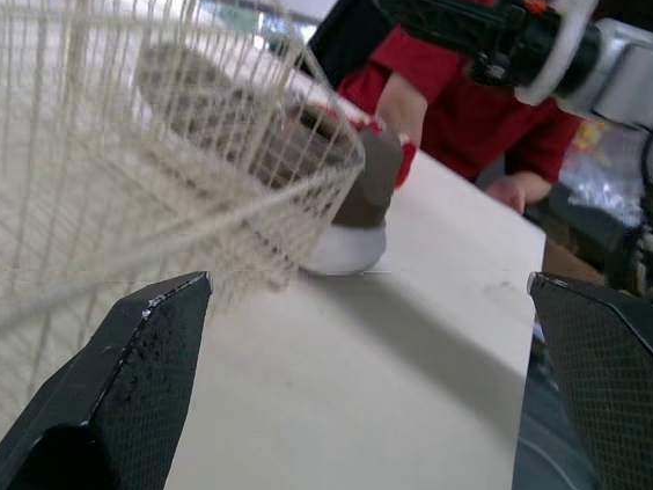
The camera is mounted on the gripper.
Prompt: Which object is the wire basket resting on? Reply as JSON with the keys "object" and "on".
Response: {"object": "wire basket", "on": "white table"}

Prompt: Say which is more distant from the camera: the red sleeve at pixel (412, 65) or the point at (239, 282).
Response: the red sleeve at pixel (412, 65)

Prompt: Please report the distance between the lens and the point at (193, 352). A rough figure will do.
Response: 9 centimeters

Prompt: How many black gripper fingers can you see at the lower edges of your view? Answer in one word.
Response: Two

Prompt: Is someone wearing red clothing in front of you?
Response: Yes, someone is wearing red.

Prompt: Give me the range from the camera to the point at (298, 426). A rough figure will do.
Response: 22 centimeters

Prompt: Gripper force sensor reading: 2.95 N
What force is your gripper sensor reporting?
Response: 2.95 N

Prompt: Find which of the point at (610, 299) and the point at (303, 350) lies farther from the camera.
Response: the point at (303, 350)

